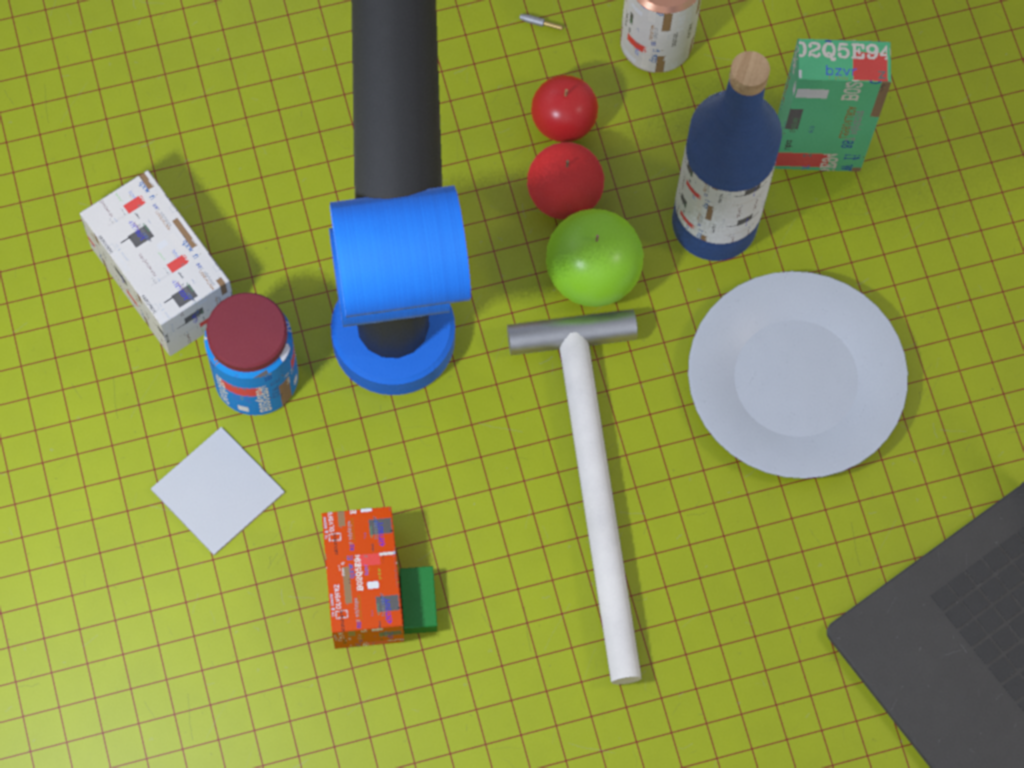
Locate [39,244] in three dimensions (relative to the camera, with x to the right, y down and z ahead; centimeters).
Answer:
(-41.5, -12.2, 230.7)

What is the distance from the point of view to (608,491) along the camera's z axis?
87.32 inches

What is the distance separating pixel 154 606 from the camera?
219.9cm

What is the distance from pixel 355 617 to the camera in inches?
84.32

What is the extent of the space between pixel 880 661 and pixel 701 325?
1.078 ft

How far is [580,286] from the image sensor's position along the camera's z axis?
88.22 inches

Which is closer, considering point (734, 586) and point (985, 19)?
point (734, 586)

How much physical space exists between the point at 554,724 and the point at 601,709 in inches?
1.62

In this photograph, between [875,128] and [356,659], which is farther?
[875,128]

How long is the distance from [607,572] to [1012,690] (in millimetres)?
349

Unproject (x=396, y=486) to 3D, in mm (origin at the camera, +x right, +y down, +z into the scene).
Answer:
(-98, 87, 2239)

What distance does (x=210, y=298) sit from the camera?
2.223 m

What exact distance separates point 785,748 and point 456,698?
275 mm

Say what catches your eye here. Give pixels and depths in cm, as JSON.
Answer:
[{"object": "block", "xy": [418, 600], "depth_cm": 218.3}, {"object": "tile", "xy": [217, 491], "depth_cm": 222.8}]

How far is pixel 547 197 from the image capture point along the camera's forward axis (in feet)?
7.475

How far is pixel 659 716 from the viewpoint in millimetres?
2176

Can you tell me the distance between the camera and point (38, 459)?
2240mm
